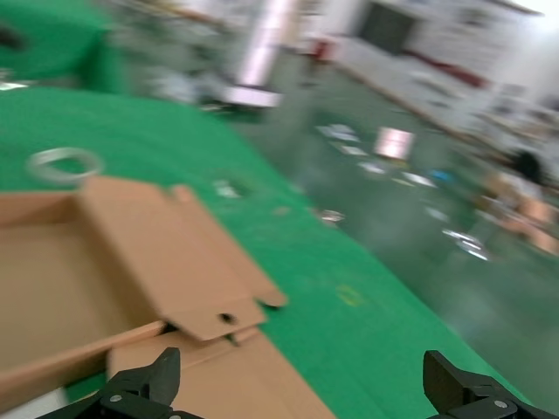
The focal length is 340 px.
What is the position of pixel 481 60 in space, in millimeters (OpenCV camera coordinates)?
(2878, -2173, 4863)

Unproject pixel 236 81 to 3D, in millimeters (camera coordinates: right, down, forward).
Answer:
(-412, -1190, 3120)

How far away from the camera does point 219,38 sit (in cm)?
463.2

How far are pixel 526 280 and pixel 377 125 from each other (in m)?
2.788

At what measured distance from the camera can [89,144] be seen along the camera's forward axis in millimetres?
668

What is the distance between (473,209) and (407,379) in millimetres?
3754

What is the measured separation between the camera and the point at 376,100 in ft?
19.093

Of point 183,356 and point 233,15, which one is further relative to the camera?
point 233,15

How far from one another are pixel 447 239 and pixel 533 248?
144.2cm

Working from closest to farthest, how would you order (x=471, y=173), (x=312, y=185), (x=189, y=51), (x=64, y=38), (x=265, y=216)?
(x=265, y=216), (x=64, y=38), (x=312, y=185), (x=189, y=51), (x=471, y=173)

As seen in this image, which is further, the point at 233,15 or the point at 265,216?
the point at 233,15

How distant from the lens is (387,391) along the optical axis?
1.571 ft

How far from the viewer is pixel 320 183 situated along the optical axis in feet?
9.407

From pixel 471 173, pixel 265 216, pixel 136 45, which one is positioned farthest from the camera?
pixel 471 173

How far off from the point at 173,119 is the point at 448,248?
8.436ft

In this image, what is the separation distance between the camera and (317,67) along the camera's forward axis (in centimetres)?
599.6

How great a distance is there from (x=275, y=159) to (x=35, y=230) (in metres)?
2.528

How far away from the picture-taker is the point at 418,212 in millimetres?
3180

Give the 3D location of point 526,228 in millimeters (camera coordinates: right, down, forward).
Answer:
(2593, 175, 3585)

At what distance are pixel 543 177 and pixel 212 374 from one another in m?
2.865

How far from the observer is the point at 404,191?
3395mm

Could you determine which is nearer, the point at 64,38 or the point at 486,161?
the point at 64,38

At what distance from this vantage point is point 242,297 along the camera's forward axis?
1.627 feet
